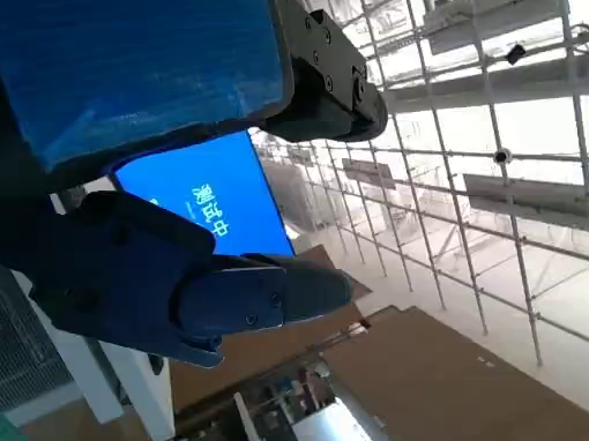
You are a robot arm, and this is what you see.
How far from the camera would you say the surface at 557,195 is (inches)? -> Approx. 101.9 in.
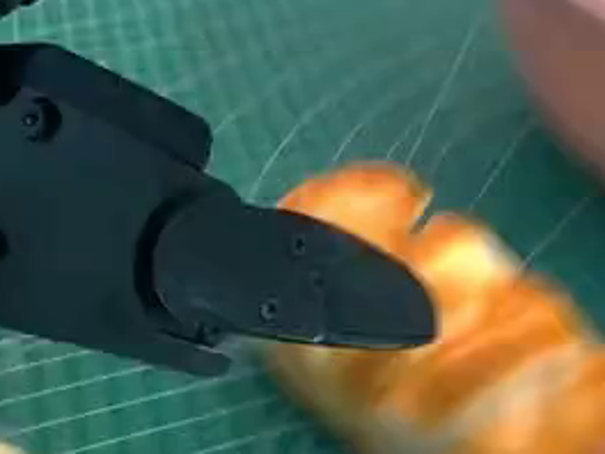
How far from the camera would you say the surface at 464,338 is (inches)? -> Approx. 8.0 in.
